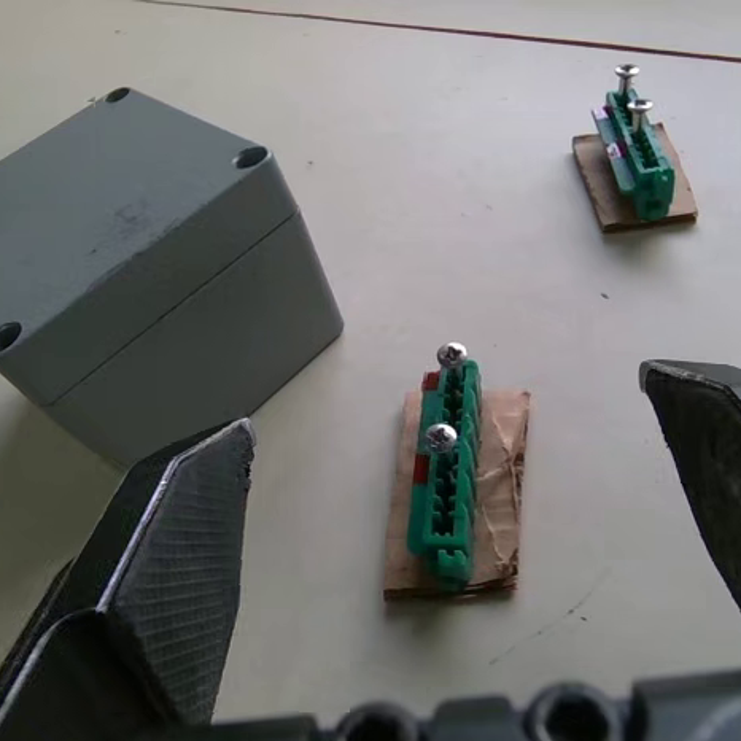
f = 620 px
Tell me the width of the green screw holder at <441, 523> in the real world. 1.3 cm.
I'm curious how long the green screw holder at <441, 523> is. 5.0 cm.
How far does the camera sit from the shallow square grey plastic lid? 13.3 cm.
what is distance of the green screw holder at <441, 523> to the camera 12.2 cm.
